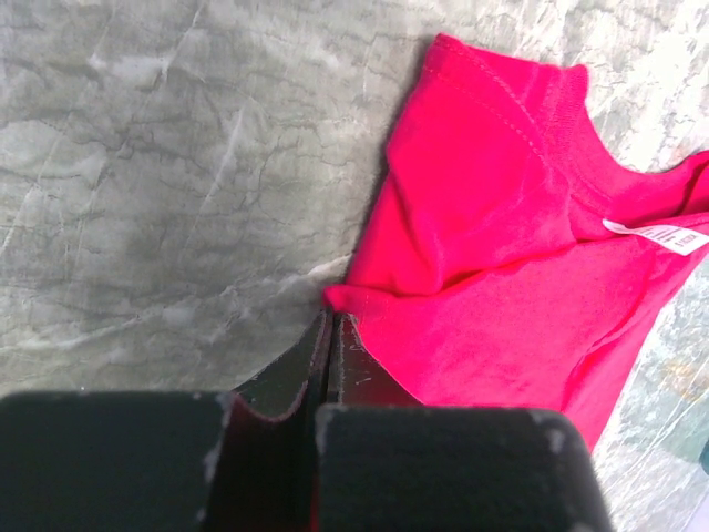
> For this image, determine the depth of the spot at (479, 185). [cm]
Approx. 13.7 cm
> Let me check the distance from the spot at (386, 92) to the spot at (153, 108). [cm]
Approx. 6.9 cm
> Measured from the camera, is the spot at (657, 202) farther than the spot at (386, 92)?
Yes
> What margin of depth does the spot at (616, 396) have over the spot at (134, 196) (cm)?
Approx. 19.3 cm
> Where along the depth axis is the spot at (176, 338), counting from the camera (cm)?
Approx. 13.1 cm
